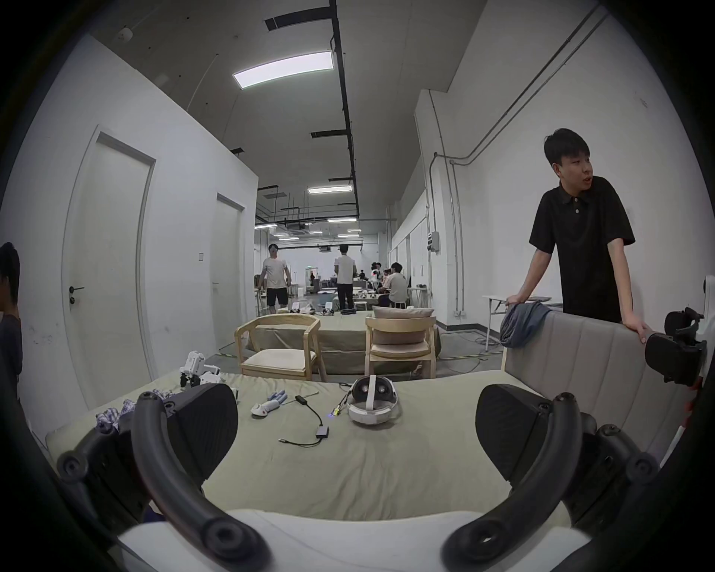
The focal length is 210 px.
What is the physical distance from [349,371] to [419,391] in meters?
1.29

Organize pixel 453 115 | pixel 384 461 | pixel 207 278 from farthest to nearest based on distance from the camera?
pixel 453 115 > pixel 207 278 > pixel 384 461

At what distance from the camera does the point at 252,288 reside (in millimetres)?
3638

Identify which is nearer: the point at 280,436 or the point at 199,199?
the point at 280,436

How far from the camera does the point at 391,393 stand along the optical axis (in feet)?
2.58

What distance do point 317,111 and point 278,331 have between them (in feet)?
16.95

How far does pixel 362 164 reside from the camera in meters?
6.69

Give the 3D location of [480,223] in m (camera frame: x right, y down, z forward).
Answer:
(2.201, -1.126, 3.286)

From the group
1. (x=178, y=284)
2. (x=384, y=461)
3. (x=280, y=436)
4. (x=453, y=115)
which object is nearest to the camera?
(x=384, y=461)

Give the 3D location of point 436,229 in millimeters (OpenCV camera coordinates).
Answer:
(1578, -1142, 3975)

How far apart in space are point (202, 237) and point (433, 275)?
13.860 feet

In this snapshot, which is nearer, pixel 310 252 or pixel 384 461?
pixel 384 461

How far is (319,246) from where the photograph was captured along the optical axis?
7.21 meters

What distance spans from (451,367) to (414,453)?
73.82 inches

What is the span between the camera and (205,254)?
91.43 inches

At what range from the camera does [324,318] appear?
2.59 metres

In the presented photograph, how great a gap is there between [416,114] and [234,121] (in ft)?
15.22

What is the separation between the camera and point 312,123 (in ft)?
14.61

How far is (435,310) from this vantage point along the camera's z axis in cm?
419.4

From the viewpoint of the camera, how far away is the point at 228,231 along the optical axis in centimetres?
291.2

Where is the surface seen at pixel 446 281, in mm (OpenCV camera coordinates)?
(1613, -94, 3661)

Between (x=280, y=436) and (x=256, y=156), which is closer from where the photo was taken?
(x=280, y=436)

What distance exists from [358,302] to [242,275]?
2.62m
